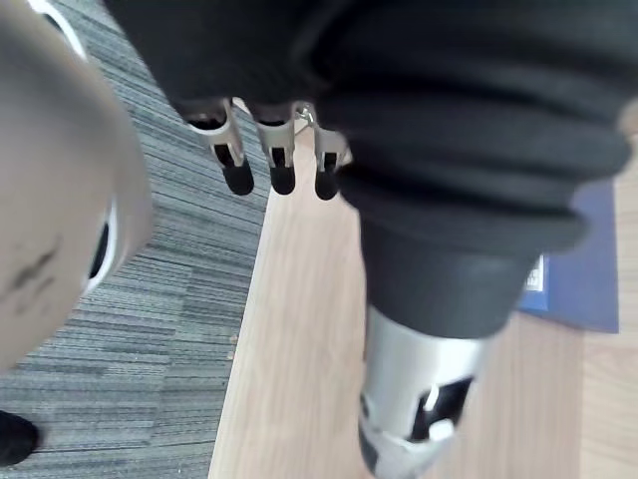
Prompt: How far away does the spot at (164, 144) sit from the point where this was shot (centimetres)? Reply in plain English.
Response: In camera coordinates, the spot at (164, 144) has a depth of 57.1 centimetres.

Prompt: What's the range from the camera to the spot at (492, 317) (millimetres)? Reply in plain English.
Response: Measured from the camera, the spot at (492, 317) is 67 millimetres away.

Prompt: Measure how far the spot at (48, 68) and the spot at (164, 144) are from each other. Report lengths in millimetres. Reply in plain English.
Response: The distance from the spot at (48, 68) to the spot at (164, 144) is 567 millimetres.

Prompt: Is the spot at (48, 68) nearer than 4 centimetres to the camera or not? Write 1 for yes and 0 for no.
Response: 0

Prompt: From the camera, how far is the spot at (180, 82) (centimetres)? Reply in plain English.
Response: Seen from the camera, the spot at (180, 82) lies at a depth of 6.7 centimetres.

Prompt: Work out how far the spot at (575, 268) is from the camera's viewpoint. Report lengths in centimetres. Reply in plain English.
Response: Measured from the camera, the spot at (575, 268) is 32.6 centimetres away.

